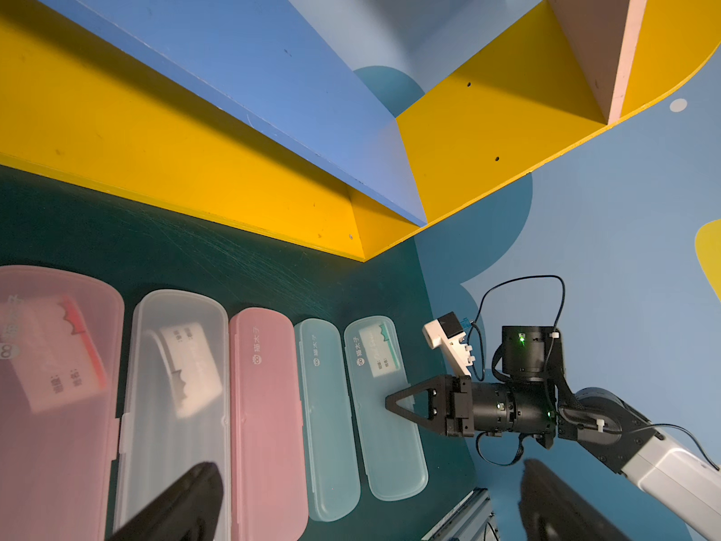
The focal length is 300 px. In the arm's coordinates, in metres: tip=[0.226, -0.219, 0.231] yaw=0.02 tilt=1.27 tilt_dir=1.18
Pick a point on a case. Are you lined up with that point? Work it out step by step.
Case: at (330, 447)
Spot straight below the gripper: (120, 493)
Error right in the image ~ 0.194 m
Error up in the image ~ 0.050 m
Image right, in the arm's axes = (cos(yaw), sin(yaw)) = (cos(0.02), sin(0.02)) = (1.000, 0.020)
Image up, in the arm's axes = (-sin(yaw), cos(yaw)) = (-0.020, 1.000)
Move = error right * image right + error up * image up = 0.194 * (1.000, 0.020) + 0.050 * (-0.020, 1.000) = (0.193, 0.054) m
Target = tip + move = (0.226, -0.219) + (0.193, 0.054) = (0.419, -0.165) m
Length of the move = sqrt(0.193**2 + 0.054**2) = 0.200 m
Lined up (within 0.02 m)? 0.200 >= 0.02, so no
